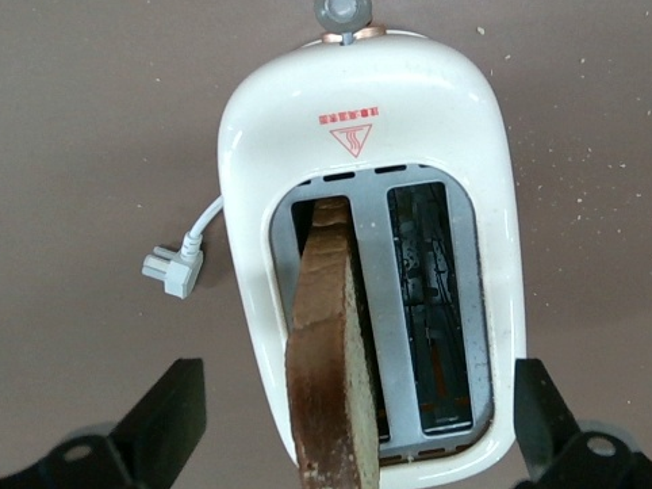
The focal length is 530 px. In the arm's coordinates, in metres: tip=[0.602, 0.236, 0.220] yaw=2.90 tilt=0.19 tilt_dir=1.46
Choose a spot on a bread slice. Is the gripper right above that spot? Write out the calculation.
Bread slice: pixel (330, 396)
Spot straight below the gripper: (366, 267)
Offset right in the image ≈ -0.011 m
Offset up in the image ≈ -0.011 m
Image right, in the arm's axes = (cos(yaw), sin(yaw)) = (cos(2.90), sin(2.90)) = (-0.971, 0.239)
Image up, in the arm's axes = (-sin(yaw), cos(yaw)) = (-0.239, -0.971)
Move = offset right * image right + offset up * image up = -0.011 * (-0.971, 0.239) + (-0.011) * (-0.239, -0.971) = (0.013, 0.008) m
Goal = tip + move = (0.602, 0.236) + (0.013, 0.008) = (0.615, 0.244) m
Length of the move = sqrt(0.013^2 + 0.008^2) = 0.015 m
Lined up (within 0.02 m)? 0.015 < 0.02, so yes
